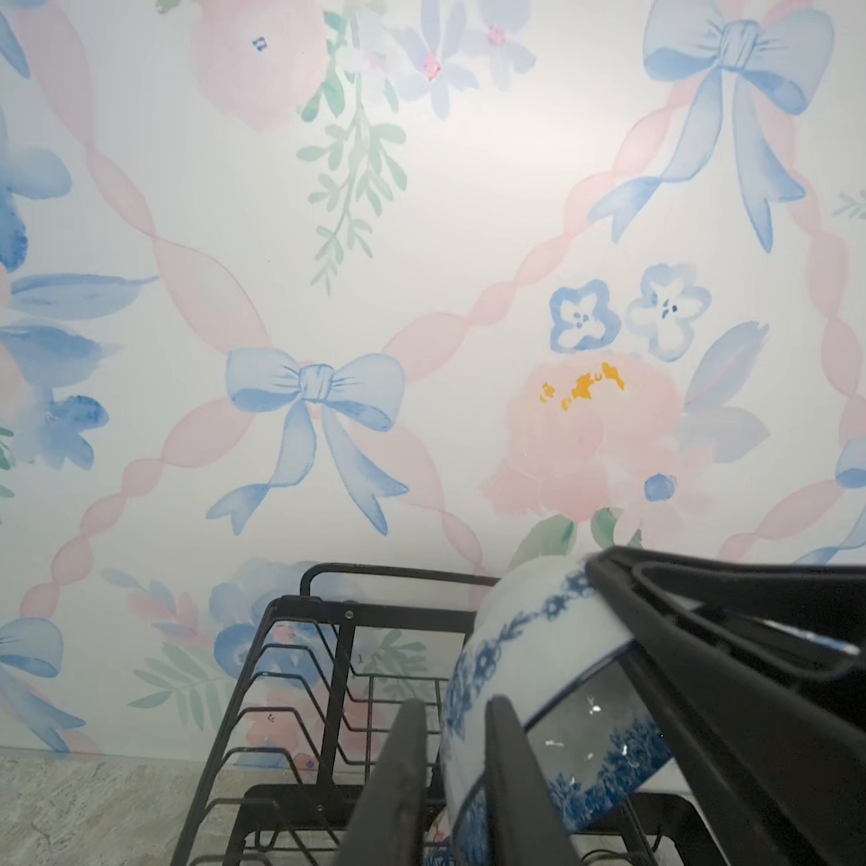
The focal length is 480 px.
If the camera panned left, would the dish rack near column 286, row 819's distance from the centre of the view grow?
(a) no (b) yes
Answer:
a
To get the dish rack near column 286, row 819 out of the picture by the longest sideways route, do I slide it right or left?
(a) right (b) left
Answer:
a
